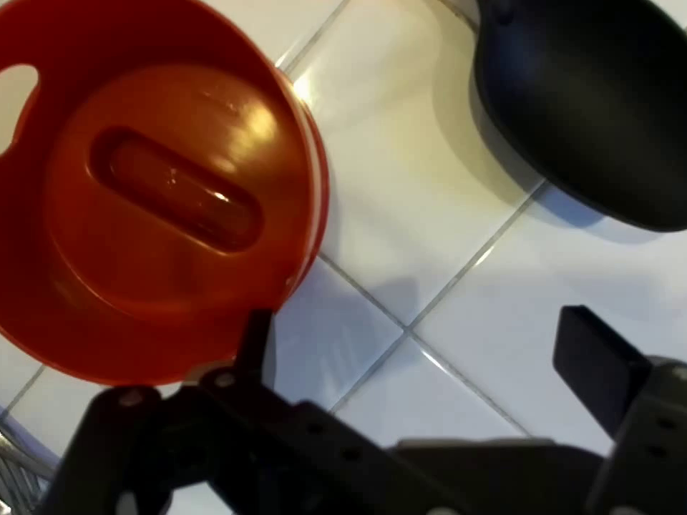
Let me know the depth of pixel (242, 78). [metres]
0.201 m or so.
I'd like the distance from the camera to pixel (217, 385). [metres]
Estimated at 0.112 m.
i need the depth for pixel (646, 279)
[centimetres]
It's about 22.8 cm away.
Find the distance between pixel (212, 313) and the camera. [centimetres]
Close to 21.2 cm.
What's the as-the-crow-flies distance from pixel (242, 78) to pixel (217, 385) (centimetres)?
I get 13.3 cm.
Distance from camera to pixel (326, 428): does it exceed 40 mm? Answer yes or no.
yes
